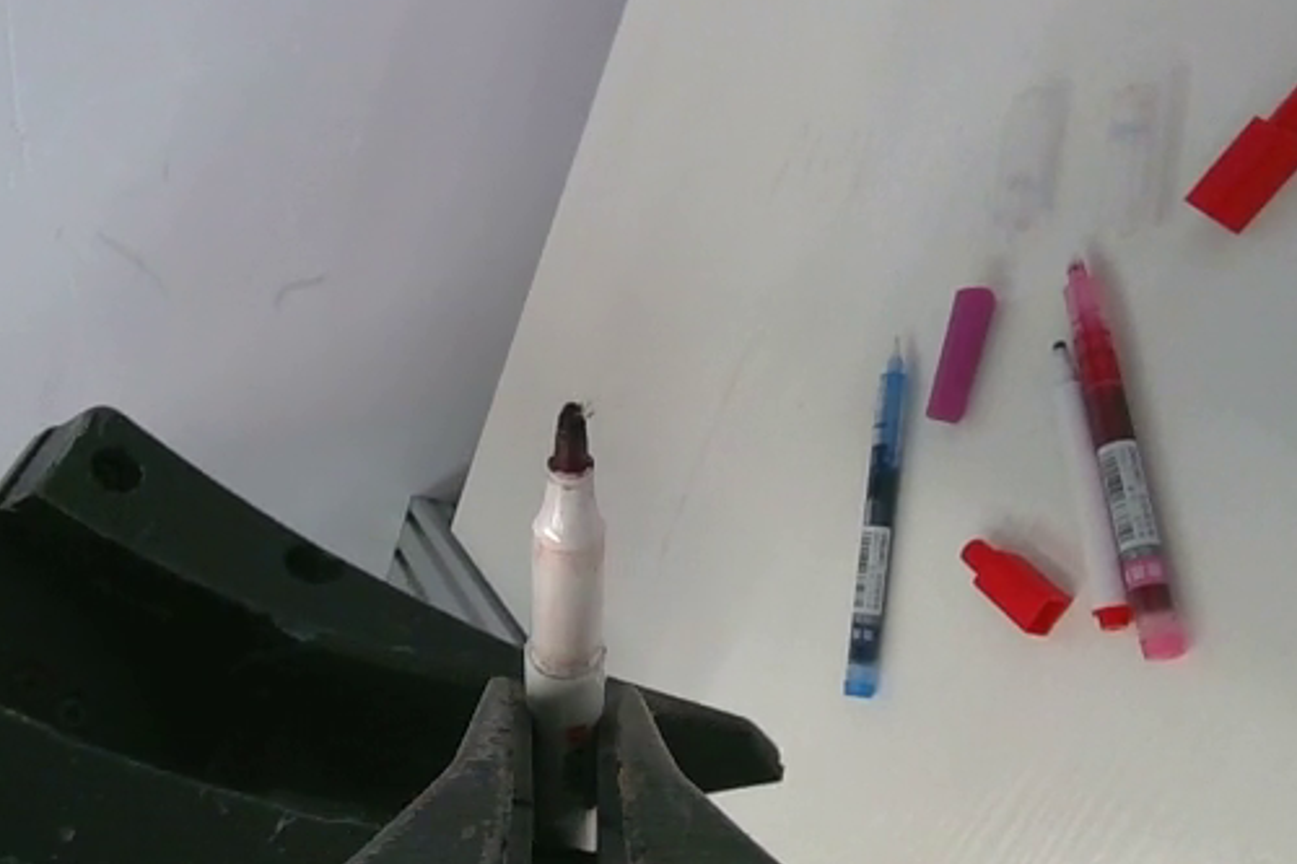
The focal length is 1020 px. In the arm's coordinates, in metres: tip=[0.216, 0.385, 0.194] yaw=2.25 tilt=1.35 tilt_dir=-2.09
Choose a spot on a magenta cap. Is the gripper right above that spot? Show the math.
Magenta cap: at (976, 302)
Going straight down, the gripper lands at: (1228, 745)
Offset right in the picture ≈ -0.051 m
Offset up in the picture ≈ 0.142 m
Picture right, in the arm's axes = (cos(yaw), sin(yaw)) = (cos(2.25), sin(2.25)) = (-0.628, 0.778)
Picture up, in the arm's axes = (-sin(yaw), cos(yaw)) = (-0.778, -0.628)
Move = offset right · picture right + offset up · picture up = -0.051 · (-0.628, 0.778) + 0.142 · (-0.778, -0.628) = (-0.078, -0.129) m
New position = tip + move = (0.216, 0.385) + (-0.078, -0.129) = (0.138, 0.256) m
Length of the move = √((-0.078)² + (-0.129)²) = 0.151 m
Lined up (within 0.02 m)? 0.151 ≥ 0.02, so no
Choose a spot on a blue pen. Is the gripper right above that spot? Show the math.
Blue pen: at (891, 400)
Going straight down, the gripper lands at: (1228, 745)
Offset right in the picture ≈ -0.089 m
Offset up in the picture ≈ 0.123 m
Picture right, in the arm's axes = (cos(yaw), sin(yaw)) = (cos(2.25), sin(2.25)) = (-0.628, 0.778)
Picture up, in the arm's axes = (-sin(yaw), cos(yaw)) = (-0.778, -0.628)
Move = offset right · picture right + offset up · picture up = -0.089 · (-0.628, 0.778) + 0.123 · (-0.778, -0.628) = (-0.040, -0.146) m
New position = tip + move = (0.216, 0.385) + (-0.040, -0.146) = (0.176, 0.239) m
Length of the move = √((-0.040)² + (-0.146)²) = 0.151 m
Lined up (within 0.02 m)? 0.151 ≥ 0.02, so no
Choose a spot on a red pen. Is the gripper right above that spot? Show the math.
Red pen: at (1127, 491)
Going straight down, the gripper lands at: (1228, 745)
Offset right in the picture ≈ -0.012 m
Offset up in the picture ≈ 0.068 m
Picture right, in the arm's axes = (cos(yaw), sin(yaw)) = (cos(2.25), sin(2.25)) = (-0.628, 0.778)
Picture up, in the arm's axes = (-sin(yaw), cos(yaw)) = (-0.778, -0.628)
Move = offset right · picture right + offset up · picture up = -0.012 · (-0.628, 0.778) + 0.068 · (-0.778, -0.628) = (-0.045, -0.052) m
New position = tip + move = (0.216, 0.385) + (-0.045, -0.052) = (0.171, 0.333) m
Length of the move = √((-0.045)² + (-0.052)²) = 0.069 m
Lined up (within 0.02 m)? 0.069 ≥ 0.02, so no
